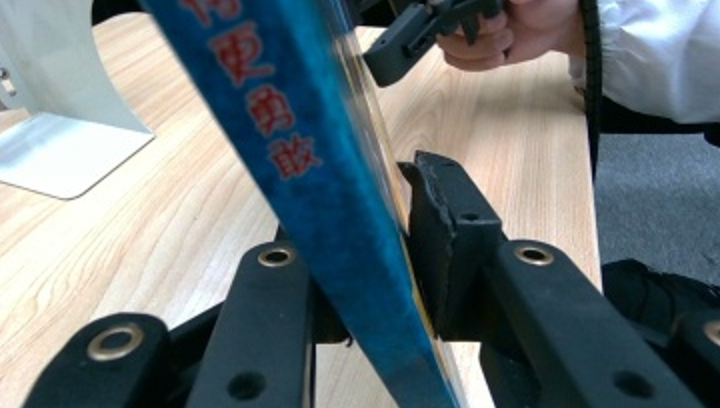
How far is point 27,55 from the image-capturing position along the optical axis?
0.339m

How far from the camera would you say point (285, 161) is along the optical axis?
0.050 m

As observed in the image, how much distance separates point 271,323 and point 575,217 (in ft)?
0.799

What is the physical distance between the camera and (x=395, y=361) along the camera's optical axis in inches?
3.17

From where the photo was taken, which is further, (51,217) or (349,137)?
(51,217)

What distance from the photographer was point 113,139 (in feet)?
1.123

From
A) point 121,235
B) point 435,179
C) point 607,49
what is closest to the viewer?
point 435,179

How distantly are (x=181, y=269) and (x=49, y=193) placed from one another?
0.445 feet

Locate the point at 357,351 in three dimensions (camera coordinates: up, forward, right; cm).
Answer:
(-6.7, 19.8, -0.1)

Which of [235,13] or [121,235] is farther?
[121,235]

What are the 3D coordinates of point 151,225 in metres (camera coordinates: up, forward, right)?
(-0.013, 0.269, -0.132)

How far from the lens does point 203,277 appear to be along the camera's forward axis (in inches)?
9.29

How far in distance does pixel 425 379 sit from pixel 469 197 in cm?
3.7

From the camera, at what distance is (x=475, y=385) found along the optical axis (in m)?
0.189

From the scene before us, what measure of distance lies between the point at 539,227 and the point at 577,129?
122mm

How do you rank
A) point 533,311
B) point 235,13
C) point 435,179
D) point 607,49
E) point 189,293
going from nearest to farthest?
1. point 235,13
2. point 533,311
3. point 435,179
4. point 189,293
5. point 607,49

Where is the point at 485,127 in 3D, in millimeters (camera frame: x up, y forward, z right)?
(60, 339, 97)

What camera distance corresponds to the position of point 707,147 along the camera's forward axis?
135.3cm

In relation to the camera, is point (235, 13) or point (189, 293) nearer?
point (235, 13)

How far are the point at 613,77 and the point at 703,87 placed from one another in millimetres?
58

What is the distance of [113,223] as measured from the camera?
271 mm

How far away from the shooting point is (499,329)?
0.079m

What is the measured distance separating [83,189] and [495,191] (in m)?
0.281
